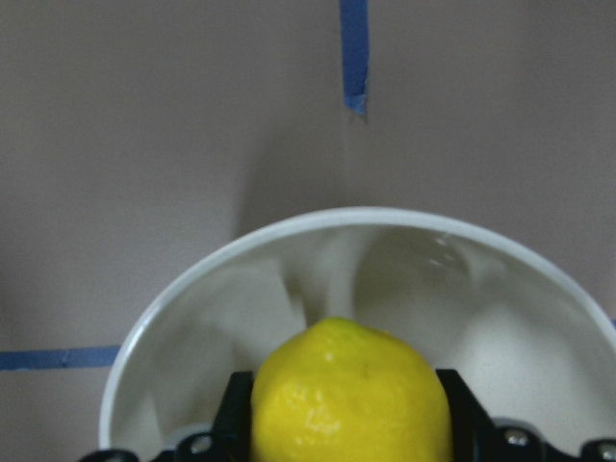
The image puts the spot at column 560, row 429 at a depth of 19.6 centimeters.
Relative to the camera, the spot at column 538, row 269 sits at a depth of 17.8 centimeters.
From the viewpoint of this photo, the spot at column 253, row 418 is 13.7 centimeters away.
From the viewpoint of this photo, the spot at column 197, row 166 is 17.6 centimeters away.
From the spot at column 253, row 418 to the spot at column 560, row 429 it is 14.4 centimeters.
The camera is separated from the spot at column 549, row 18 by 15.6 centimeters.
